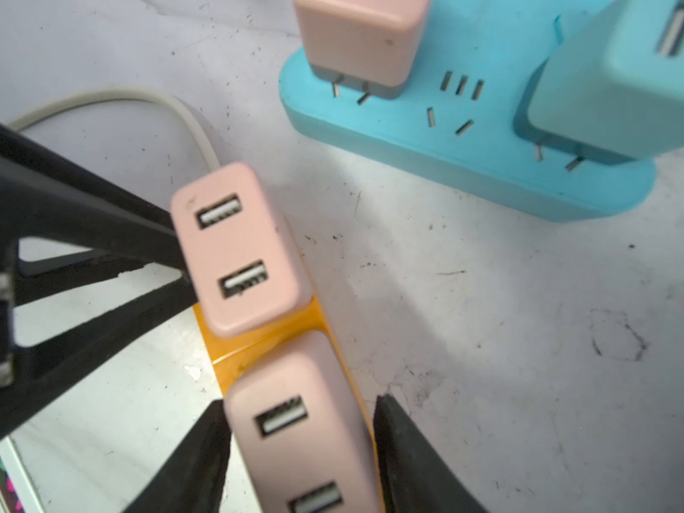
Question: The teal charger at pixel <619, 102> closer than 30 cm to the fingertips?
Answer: yes

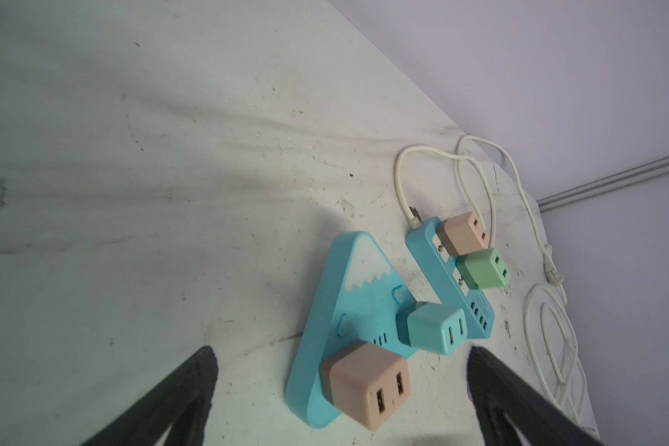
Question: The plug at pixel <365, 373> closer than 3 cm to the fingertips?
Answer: no

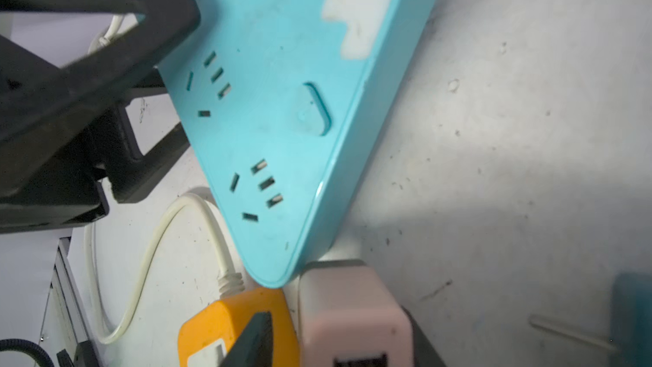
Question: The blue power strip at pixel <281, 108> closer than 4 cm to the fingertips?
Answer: no

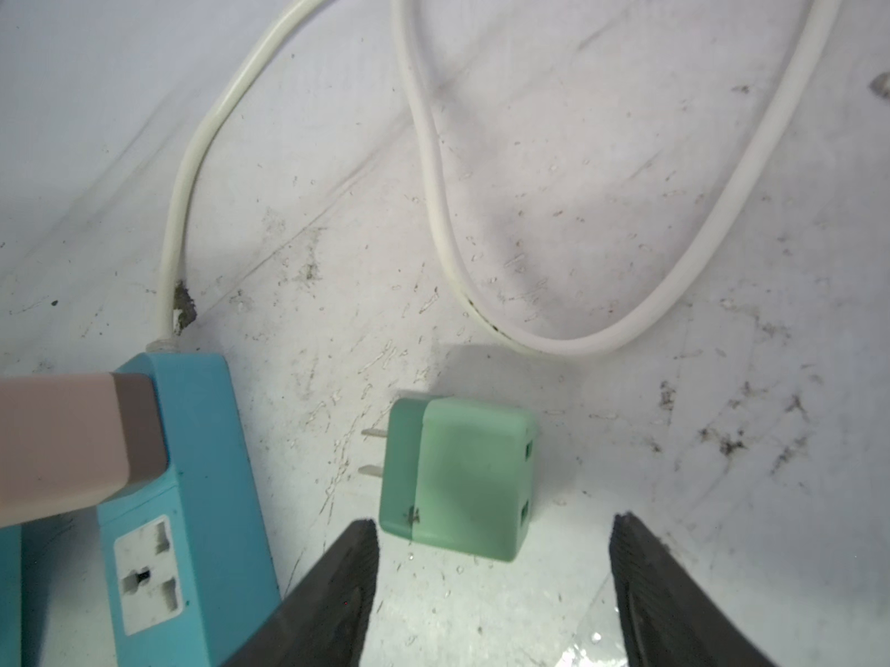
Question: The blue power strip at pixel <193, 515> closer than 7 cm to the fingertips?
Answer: no

